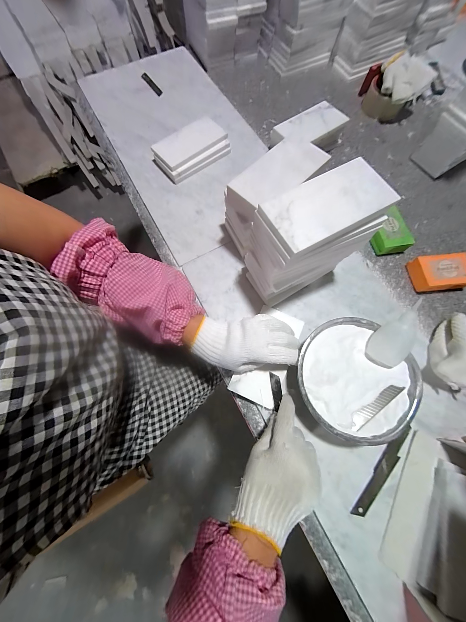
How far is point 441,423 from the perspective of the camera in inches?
13.09

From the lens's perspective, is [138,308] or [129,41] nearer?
[138,308]

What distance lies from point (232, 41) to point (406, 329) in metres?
0.778

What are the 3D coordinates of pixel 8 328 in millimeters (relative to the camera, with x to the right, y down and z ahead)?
(-138, 11, 132)

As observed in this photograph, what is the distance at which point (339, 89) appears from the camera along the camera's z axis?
598mm

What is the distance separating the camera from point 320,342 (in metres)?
0.314

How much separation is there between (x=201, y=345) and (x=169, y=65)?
806 millimetres

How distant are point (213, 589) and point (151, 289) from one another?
1.021 feet

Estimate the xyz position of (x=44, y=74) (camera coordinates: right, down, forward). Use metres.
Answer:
(-1.023, -1.283, 1.169)

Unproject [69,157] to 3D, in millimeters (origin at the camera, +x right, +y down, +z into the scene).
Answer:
(-951, -895, 1252)

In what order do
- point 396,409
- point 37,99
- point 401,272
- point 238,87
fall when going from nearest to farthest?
point 396,409
point 401,272
point 238,87
point 37,99

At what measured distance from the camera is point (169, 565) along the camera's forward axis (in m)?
0.853

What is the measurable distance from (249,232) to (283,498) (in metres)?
0.352

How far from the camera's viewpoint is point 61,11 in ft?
3.926

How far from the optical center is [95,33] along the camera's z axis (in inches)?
44.35

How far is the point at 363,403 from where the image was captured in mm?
300

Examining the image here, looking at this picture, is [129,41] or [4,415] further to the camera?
[129,41]

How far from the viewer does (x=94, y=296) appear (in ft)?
0.908

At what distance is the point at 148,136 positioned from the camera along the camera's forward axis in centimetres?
48.6

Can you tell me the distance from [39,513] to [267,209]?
1.047 ft

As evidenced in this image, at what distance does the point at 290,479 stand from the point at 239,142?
647 mm

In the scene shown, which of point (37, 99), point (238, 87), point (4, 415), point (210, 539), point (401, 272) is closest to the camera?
point (4, 415)

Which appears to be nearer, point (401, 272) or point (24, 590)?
point (401, 272)
